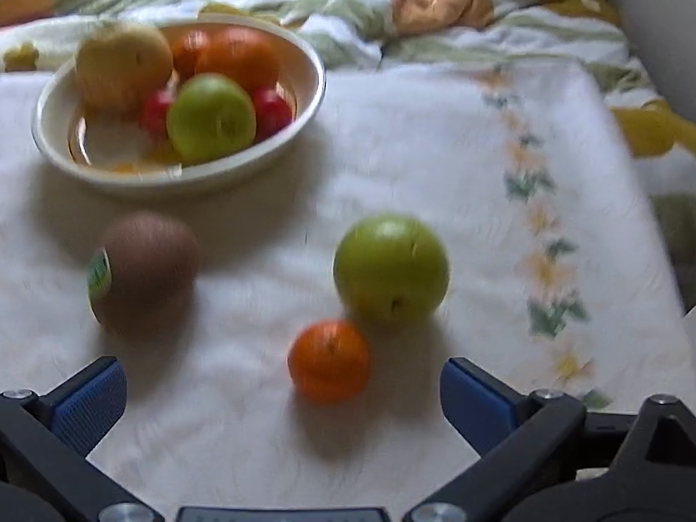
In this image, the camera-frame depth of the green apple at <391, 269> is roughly 22 cm.
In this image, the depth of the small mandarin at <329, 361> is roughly 21 cm.
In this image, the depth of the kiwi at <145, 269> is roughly 23 cm.
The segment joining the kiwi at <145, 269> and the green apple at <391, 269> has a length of 11 cm.
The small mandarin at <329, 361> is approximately 3 cm in width.
